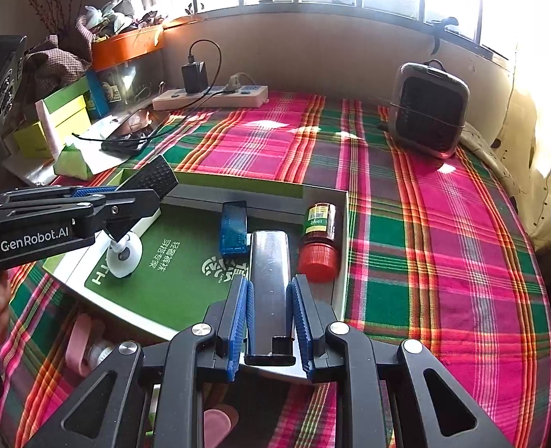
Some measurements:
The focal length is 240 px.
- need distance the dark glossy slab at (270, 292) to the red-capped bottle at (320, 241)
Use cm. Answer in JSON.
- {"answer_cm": 6.6}
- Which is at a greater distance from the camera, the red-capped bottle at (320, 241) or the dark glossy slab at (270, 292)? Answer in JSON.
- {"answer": "red-capped bottle"}
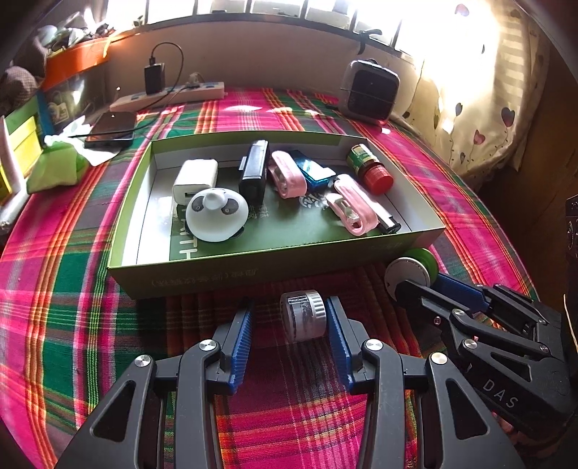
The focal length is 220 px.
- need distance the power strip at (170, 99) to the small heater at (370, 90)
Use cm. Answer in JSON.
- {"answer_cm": 40.0}
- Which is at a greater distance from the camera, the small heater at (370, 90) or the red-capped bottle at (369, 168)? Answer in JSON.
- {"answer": "small heater"}
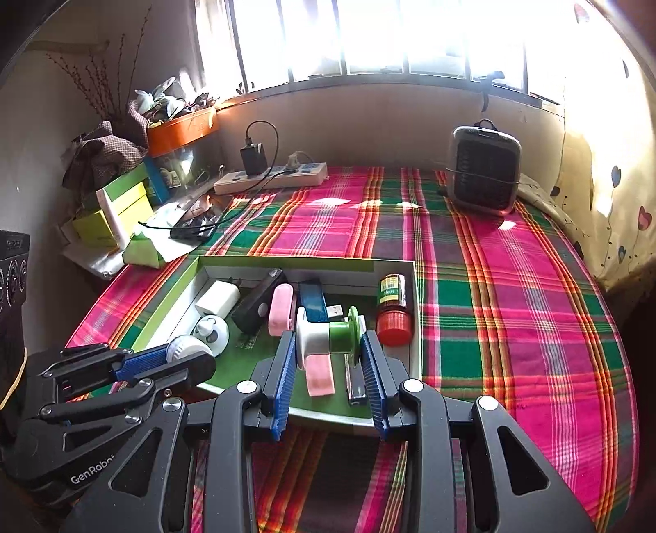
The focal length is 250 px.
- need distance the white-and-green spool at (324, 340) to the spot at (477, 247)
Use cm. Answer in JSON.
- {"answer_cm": 26.2}
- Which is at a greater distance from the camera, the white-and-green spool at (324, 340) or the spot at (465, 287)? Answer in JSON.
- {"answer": "spot at (465, 287)"}
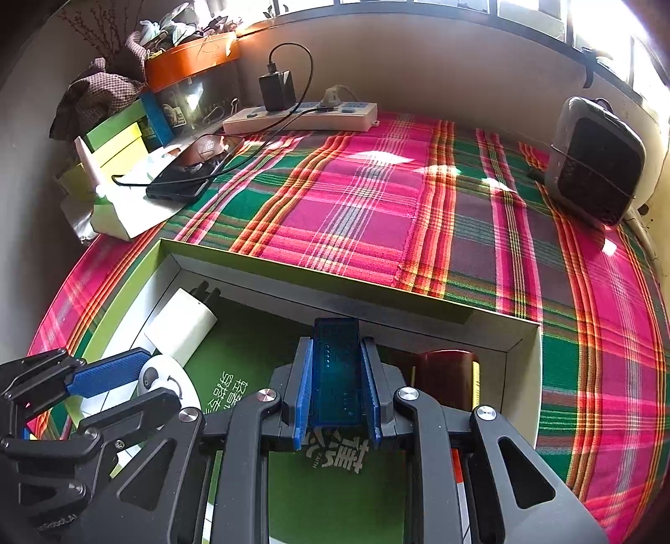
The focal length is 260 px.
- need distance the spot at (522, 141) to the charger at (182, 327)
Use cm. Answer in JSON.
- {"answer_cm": 51.5}
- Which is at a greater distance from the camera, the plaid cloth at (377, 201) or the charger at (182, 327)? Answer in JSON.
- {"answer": "plaid cloth"}
